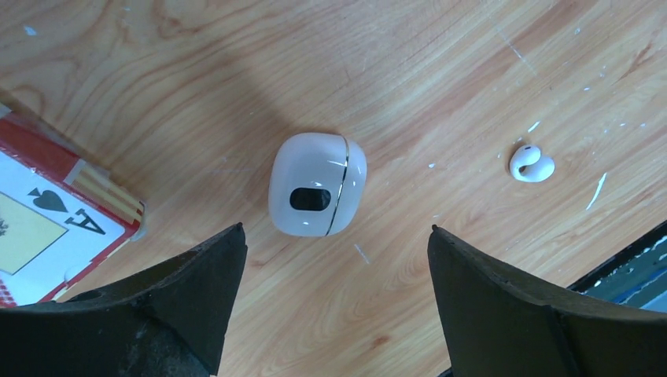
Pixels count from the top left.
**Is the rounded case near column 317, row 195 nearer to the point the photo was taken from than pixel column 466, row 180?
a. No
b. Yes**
b

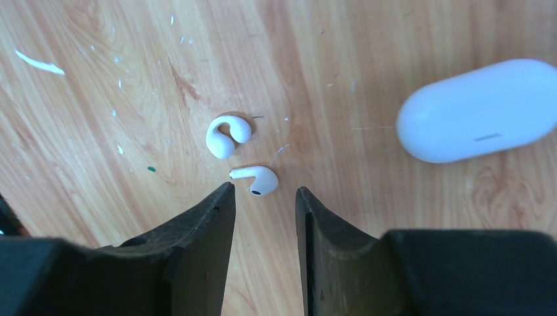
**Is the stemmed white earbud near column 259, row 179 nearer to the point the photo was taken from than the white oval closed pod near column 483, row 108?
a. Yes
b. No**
b

